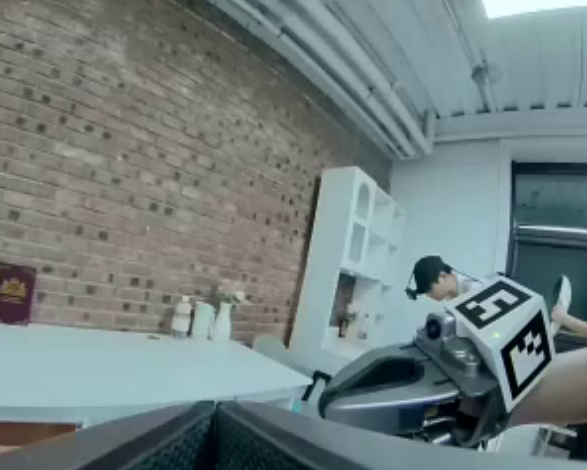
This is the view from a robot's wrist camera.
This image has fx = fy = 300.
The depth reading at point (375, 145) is 301.5 cm.
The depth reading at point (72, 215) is 95.0 cm.
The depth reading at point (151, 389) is 70.5 cm.
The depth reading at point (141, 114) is 116.5 cm.
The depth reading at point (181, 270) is 136.0 cm.
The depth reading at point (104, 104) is 102.7 cm.
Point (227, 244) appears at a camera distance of 158.1 cm.
